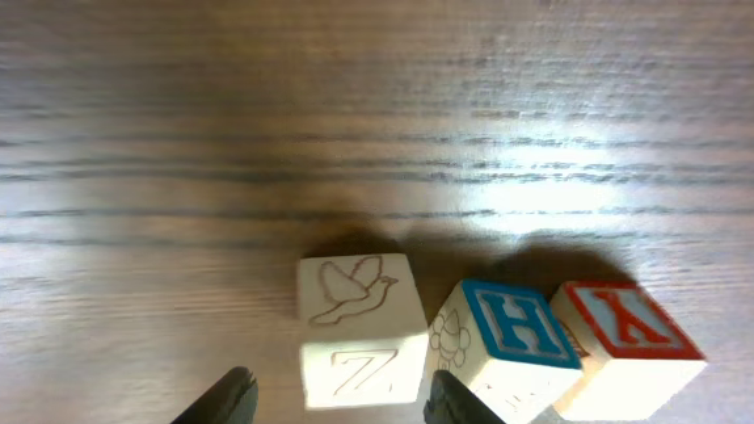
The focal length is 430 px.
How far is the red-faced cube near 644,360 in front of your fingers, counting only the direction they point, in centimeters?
1.5 centimetres
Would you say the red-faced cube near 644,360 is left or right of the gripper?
Right
